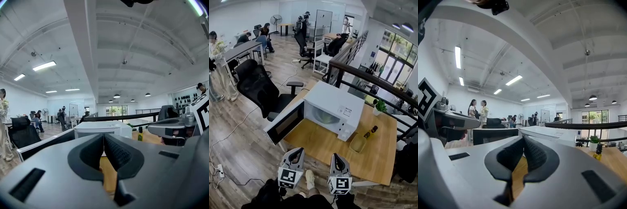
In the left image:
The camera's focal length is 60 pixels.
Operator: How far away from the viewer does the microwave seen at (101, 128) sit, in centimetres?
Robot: Estimated at 47.0 cm.
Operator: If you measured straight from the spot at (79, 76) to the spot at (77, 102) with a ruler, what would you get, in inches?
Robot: My estimate is 109.3 in.
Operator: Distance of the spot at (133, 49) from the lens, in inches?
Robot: About 88.3 in from the camera.
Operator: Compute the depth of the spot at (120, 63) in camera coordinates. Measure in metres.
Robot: Depth: 3.434 m.
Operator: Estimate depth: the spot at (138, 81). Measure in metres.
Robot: Roughly 5.377 m from the viewpoint.
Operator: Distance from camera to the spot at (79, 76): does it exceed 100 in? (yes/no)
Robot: Yes
